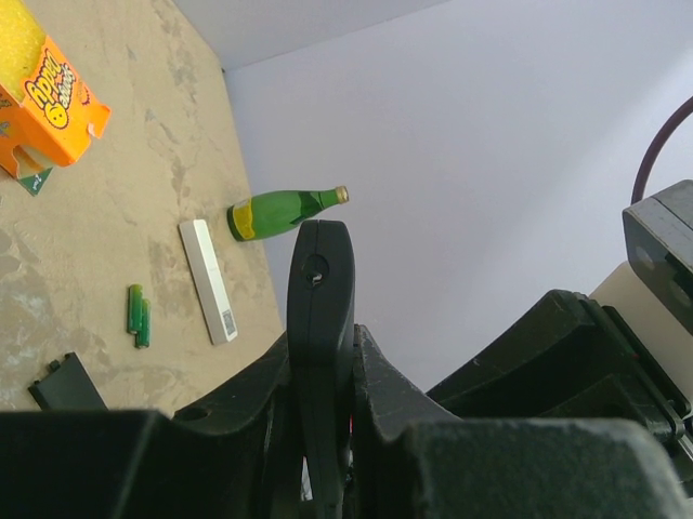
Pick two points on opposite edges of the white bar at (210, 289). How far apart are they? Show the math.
Real size ≈ 14.6 cm
Edge pixels: (191, 220), (226, 342)
Size in pixels = sqrt((226 - 191)^2 + (342 - 220)^2) = 127 px
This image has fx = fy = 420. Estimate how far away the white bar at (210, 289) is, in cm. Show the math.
Depth = focal length * real size / size in pixels = 420 * 14.6 / 127 = 48.3 cm
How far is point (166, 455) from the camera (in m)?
0.038
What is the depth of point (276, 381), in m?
0.091
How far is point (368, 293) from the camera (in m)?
0.813
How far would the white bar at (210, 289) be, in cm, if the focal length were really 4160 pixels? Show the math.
Depth = focal length * real size / size in pixels = 4160 * 14.6 / 127 = 478.2 cm
